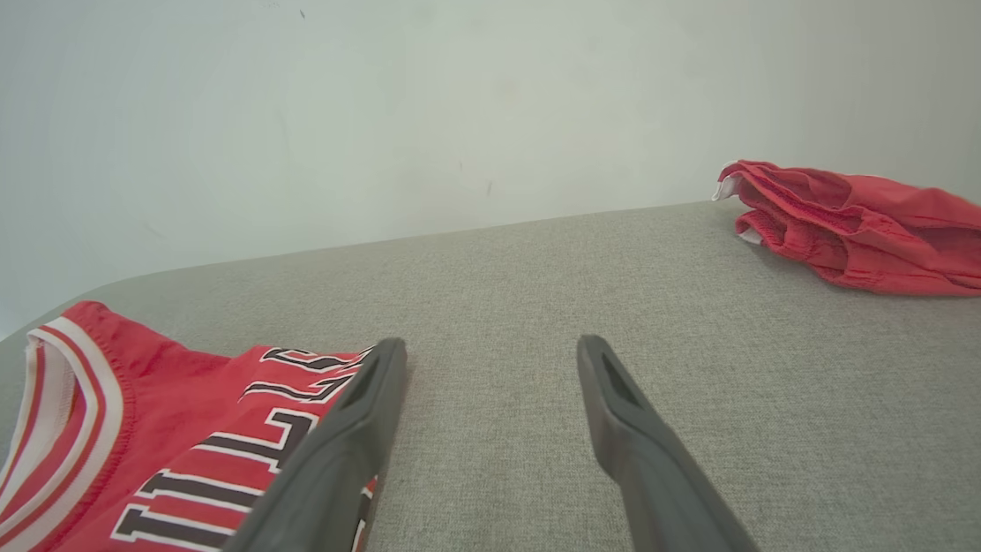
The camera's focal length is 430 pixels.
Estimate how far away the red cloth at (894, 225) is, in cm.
24.2
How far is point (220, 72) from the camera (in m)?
0.563
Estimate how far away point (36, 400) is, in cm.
22.0
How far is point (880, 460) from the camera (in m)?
0.171
